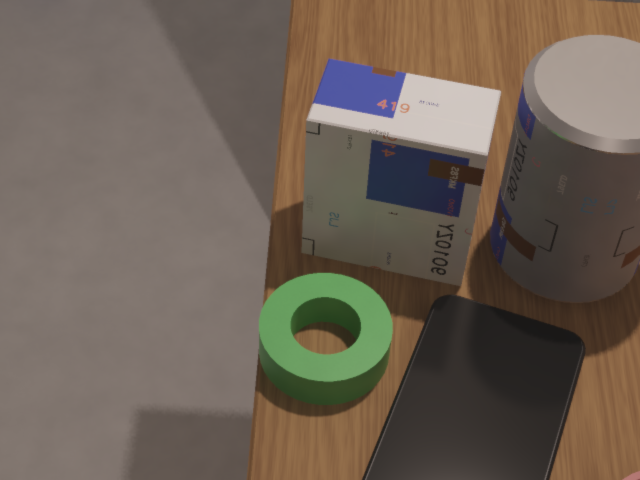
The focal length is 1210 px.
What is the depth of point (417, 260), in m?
0.578
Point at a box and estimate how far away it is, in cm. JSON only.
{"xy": [395, 169], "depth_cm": 53.5}
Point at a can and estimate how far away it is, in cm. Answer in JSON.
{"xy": [573, 173], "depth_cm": 51.3}
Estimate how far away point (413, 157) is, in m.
0.527
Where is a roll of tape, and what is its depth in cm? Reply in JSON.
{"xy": [317, 369], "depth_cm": 52.8}
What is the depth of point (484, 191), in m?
0.627
